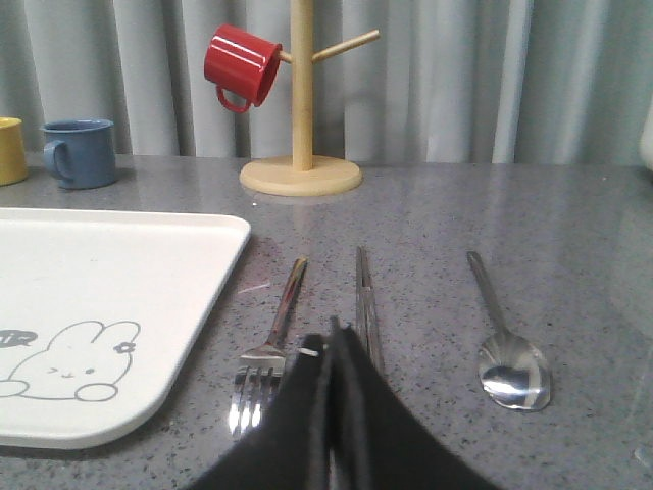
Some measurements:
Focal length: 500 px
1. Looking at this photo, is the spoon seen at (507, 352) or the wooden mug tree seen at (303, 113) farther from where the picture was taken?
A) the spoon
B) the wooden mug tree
B
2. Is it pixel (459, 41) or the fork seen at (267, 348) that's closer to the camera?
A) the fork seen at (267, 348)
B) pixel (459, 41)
A
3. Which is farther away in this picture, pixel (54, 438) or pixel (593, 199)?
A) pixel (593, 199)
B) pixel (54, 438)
A
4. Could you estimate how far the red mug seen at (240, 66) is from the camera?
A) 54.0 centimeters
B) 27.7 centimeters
A
